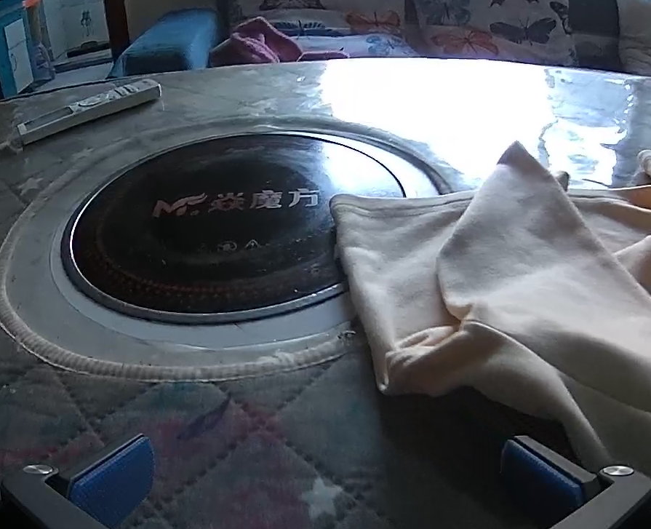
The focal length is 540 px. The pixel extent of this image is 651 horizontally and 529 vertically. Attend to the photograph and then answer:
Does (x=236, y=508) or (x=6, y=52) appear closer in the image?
(x=236, y=508)

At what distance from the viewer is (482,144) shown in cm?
42.1

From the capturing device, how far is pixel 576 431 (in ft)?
0.493

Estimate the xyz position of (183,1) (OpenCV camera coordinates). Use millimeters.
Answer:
(-531, -1001, 1810)

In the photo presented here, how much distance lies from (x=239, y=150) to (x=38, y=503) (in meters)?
0.371

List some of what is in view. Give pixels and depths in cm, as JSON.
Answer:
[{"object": "round cooktop", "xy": [201, 247], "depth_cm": 31.2}]

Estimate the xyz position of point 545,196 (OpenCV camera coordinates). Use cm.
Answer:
(12.8, -4.1, 29.4)

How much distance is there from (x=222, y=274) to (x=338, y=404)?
11.5 cm

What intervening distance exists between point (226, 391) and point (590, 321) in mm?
150

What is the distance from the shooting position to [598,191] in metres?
0.338

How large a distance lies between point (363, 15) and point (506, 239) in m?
1.655

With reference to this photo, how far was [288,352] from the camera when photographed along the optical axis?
0.774 ft

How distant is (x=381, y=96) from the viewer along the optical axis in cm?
51.4

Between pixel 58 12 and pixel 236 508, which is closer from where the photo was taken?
pixel 236 508

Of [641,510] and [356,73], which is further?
[356,73]

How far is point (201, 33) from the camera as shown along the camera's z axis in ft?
4.743

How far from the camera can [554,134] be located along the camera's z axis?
447 millimetres

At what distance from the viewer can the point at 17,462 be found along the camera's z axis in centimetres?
18.1
